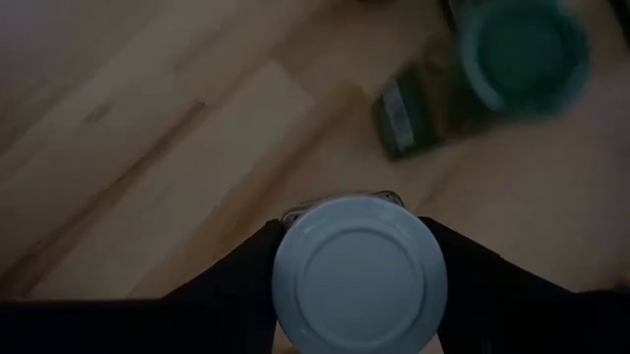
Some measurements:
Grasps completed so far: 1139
**Question:** Along the optical axis, what's the offset from point column 388, row 314 to point column 521, row 25, in meters? Digits only.
**Answer:** 0.028

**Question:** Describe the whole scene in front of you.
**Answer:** I'm looking down at a wooden surface with light and darker brown planks, in dim light. A container with a round, pale lid is between the dark jaws of my gripper at the bottom of the view. Toward the upper right is a blurry container with a green lid and a label on its side, and parts of other dark objects show at the edges.

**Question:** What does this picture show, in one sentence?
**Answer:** It shows a pale-lidded container between my dark gripper jaws above a wooden surface, with a green-lidded container nearby.

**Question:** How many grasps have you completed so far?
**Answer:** 1139 grasps

**Question:** Can you tell how far the white-lidded spice jar at pixel column 359, row 270 is from the camera, in meters? Digits only.
**Answer:** 0.080

